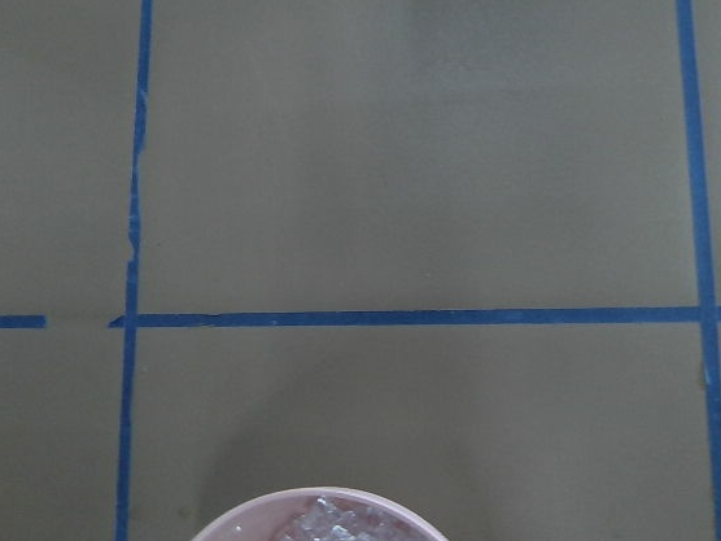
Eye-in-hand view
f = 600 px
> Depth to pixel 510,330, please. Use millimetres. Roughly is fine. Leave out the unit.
404
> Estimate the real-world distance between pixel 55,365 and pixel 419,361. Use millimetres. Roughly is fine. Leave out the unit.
280
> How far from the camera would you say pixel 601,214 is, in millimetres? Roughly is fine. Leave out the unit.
402
